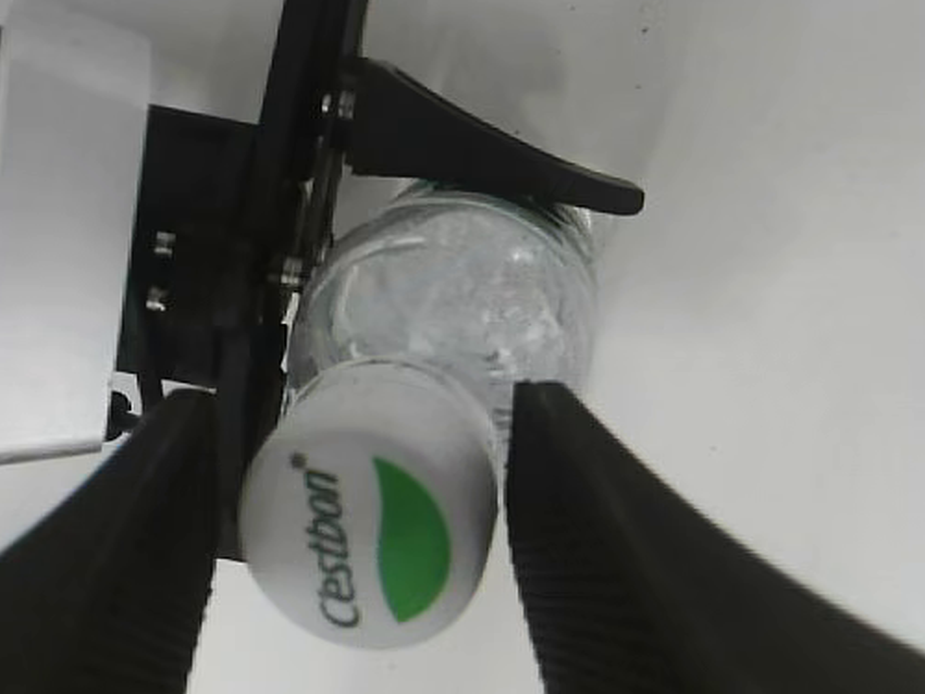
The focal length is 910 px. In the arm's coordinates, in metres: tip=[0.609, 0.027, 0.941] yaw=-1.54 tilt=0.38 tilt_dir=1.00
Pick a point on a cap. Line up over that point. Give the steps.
Cap: at (369, 533)
Spot straight below the gripper: (364, 451)
Offset right in the picture ≈ 0.005 m
Offset up in the picture ≈ -0.003 m
Picture right, in the arm's axes = (cos(yaw), sin(yaw)) = (cos(-1.54), sin(-1.54)) = (0.031, -1.000)
Picture up, in the arm's axes = (-sin(yaw), cos(yaw)) = (1.000, 0.031)
Move = offset right * picture right + offset up * picture up = 0.005 * (0.031, -1.000) + (-0.003) * (1.000, 0.031) = (-0.003, -0.005) m
Goal = tip + move = (0.609, 0.027) + (-0.003, -0.005) = (0.606, 0.022) m
Length of the move = sqrt((-0.003)^2 + (-0.005)^2) = 0.006 m
Lined up before moving (within 0.02 m)? 0.006 < 0.02, so yes
